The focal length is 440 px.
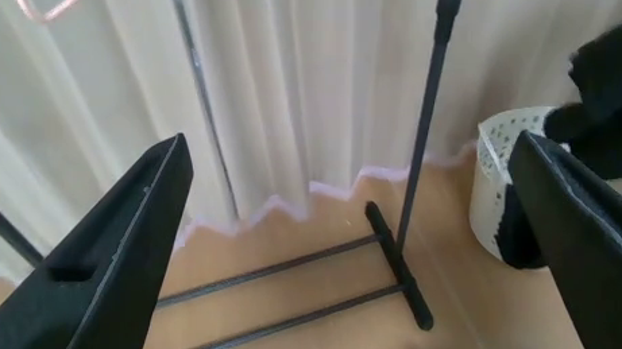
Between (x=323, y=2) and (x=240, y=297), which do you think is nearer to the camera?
(x=323, y=2)

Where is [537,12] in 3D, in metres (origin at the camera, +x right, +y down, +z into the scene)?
(0.588, -0.421, 1.118)

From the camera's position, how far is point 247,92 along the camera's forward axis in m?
1.029

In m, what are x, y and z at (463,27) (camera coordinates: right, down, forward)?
(0.380, -0.368, 1.084)

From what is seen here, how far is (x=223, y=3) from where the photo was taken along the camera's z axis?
2.759 ft

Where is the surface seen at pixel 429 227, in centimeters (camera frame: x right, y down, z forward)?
(36.2, 15.9, 134.7)

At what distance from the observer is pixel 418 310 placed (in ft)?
3.787

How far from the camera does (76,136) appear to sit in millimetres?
1023

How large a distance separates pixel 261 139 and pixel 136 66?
13.92 inches

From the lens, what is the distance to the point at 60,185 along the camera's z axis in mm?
1080

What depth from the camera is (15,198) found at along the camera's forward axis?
114.0 cm

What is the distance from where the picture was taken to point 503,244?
1.038m

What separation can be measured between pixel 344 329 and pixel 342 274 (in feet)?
0.520

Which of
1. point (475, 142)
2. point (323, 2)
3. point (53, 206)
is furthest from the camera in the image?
point (475, 142)

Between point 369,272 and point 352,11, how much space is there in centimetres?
71.2

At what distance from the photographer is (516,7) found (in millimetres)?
1078

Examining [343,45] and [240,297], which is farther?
[240,297]

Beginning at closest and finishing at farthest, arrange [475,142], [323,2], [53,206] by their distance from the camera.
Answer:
1. [323,2]
2. [53,206]
3. [475,142]

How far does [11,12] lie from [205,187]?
1.984 ft

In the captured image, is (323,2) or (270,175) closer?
(323,2)

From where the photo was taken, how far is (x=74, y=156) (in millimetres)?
1056

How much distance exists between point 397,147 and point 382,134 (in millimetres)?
68

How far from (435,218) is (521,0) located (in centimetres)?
65.6
